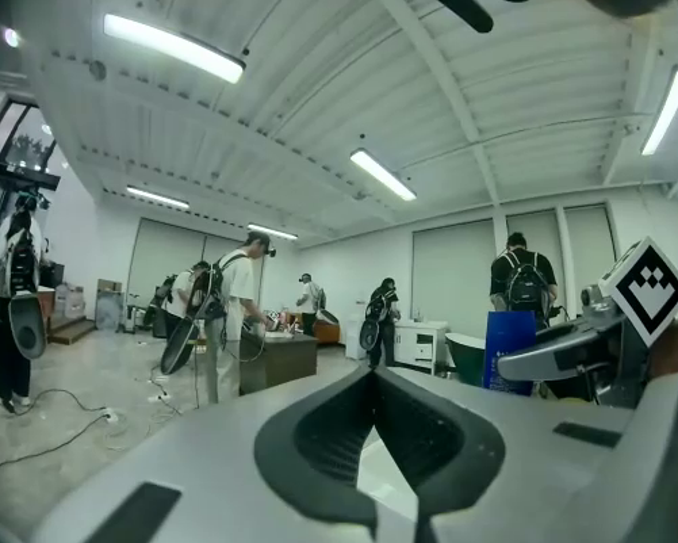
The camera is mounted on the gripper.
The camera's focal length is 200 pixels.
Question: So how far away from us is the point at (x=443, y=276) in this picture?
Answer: 345 cm

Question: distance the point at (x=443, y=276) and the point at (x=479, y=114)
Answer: 269 cm

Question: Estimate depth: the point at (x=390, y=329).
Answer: 322 cm

